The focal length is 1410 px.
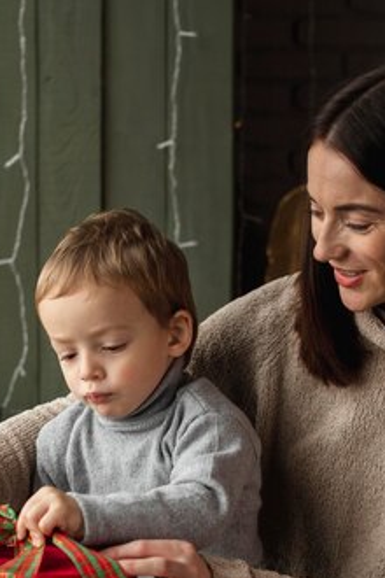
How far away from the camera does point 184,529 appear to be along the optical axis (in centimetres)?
150

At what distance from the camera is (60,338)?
5.26ft

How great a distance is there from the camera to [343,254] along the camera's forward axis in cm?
169

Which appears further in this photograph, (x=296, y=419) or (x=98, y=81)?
(x=98, y=81)

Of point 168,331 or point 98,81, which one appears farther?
point 98,81

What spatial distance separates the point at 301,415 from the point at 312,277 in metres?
0.18

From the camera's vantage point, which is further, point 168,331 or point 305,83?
point 305,83

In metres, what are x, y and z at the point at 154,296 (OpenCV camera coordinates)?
(-0.04, 0.01, 1.62)

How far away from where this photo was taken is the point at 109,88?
8.92 ft

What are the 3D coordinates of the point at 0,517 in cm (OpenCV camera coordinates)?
(-20, 24, 146)

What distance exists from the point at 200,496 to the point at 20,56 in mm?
1393

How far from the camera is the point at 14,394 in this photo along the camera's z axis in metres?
2.78

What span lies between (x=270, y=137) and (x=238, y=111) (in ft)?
0.51

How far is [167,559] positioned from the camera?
54.3 inches

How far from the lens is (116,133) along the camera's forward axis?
273cm

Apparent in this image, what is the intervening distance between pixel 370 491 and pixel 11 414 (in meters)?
1.17

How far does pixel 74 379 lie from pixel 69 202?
1.16 m

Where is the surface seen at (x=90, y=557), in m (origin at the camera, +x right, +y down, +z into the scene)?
(-0.10, 0.25, 1.32)

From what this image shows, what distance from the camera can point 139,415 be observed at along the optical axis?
1.68m

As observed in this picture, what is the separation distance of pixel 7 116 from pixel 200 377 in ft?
3.37

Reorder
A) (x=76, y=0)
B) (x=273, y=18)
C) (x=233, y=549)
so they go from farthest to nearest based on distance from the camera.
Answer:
(x=273, y=18), (x=76, y=0), (x=233, y=549)

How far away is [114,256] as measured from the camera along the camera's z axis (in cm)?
160

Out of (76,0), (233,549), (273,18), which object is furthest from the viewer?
(273,18)
